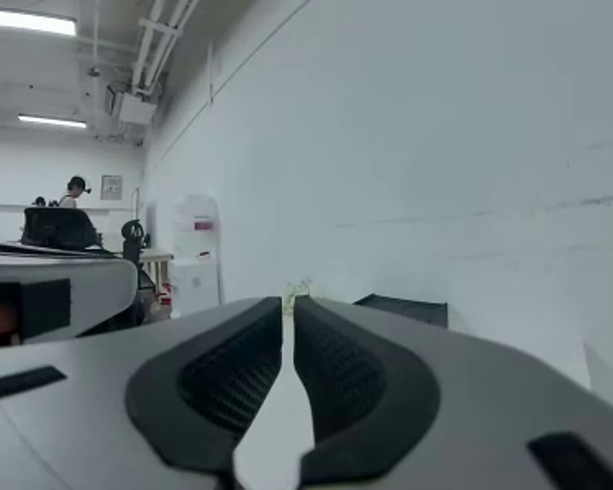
| nearer item, pixel (264,174) vs pixel (377,236) | pixel (377,236) |
| nearer item, pixel (400,113) vs pixel (387,287) | pixel (400,113) |
| nearer item, pixel (161,90) vs pixel (371,281) | pixel (371,281) |
| depth of pixel (345,100) (cm) | 77 |
